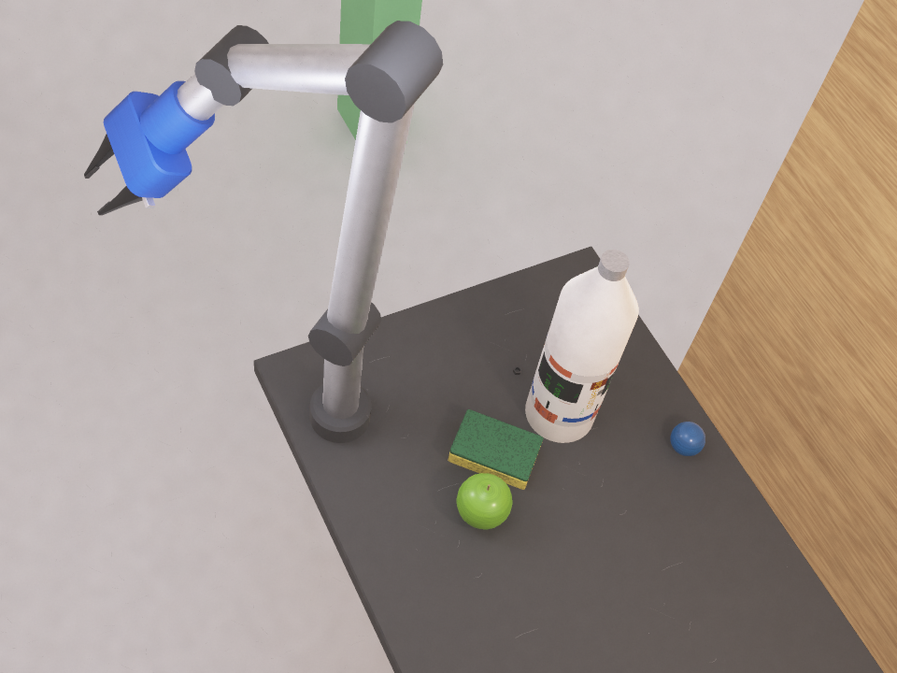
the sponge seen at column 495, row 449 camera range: 1.4 m
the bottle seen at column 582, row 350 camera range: 1.3 m
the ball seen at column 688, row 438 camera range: 1.4 m
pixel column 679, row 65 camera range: 3.1 m
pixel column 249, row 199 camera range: 2.6 m
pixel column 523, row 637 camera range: 1.3 m
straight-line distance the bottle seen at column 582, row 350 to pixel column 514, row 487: 0.2 m
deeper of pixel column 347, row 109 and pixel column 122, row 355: Pixel column 347, row 109
